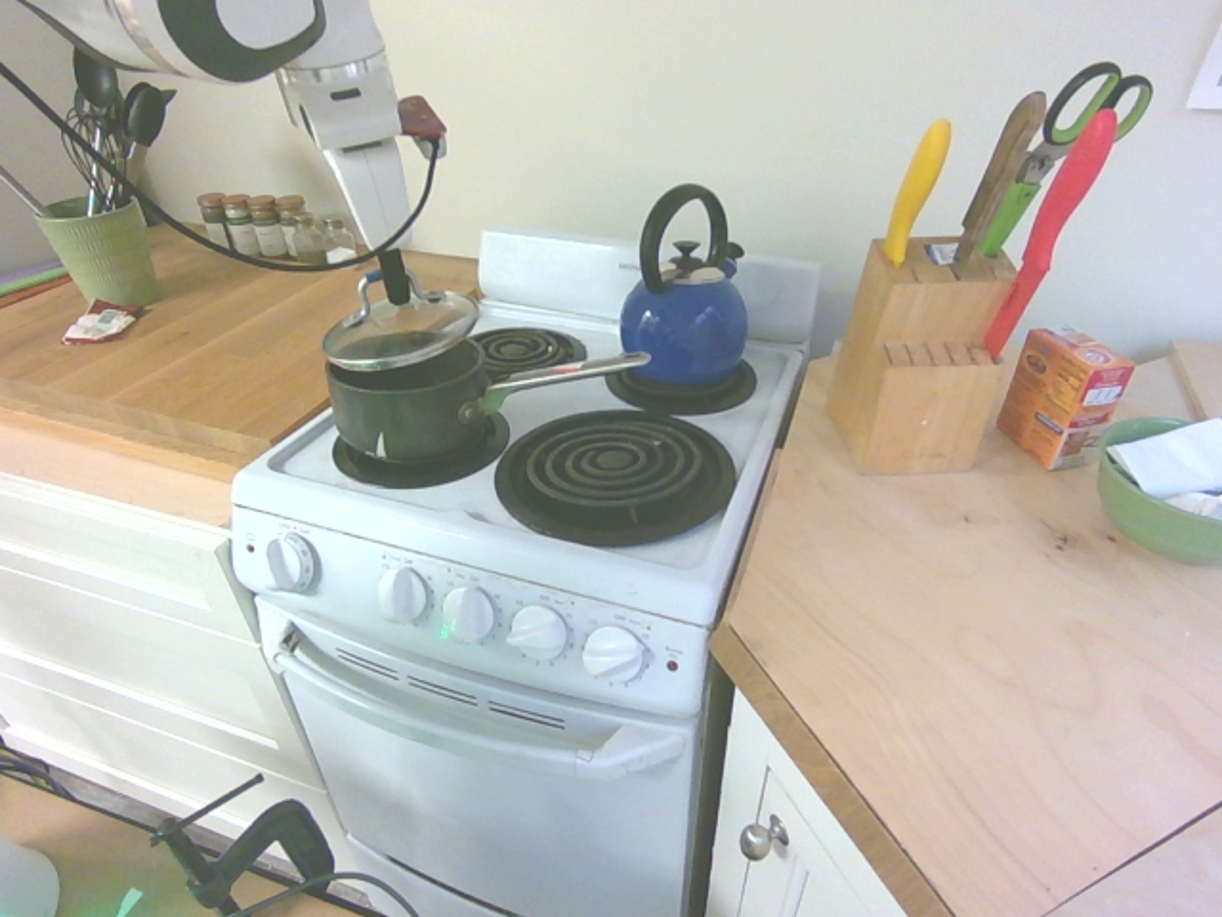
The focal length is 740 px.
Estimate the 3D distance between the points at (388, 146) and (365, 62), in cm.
6.6
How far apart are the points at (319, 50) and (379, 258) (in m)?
0.18
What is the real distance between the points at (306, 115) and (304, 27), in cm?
6.0
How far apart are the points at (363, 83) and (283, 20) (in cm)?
7.9
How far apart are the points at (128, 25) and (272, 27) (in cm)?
8.6
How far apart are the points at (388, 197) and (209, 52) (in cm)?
14.0
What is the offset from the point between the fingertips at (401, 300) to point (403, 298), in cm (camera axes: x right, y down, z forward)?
0.4, 0.0, -0.9
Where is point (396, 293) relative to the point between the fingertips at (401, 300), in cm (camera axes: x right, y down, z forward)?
-0.1, -0.4, -1.7
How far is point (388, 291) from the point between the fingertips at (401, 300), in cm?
2.3
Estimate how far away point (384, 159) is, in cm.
55.0
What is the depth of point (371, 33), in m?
0.55
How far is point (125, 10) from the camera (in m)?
0.46
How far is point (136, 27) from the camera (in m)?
0.46
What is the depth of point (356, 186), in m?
0.55
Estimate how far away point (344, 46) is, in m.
0.54
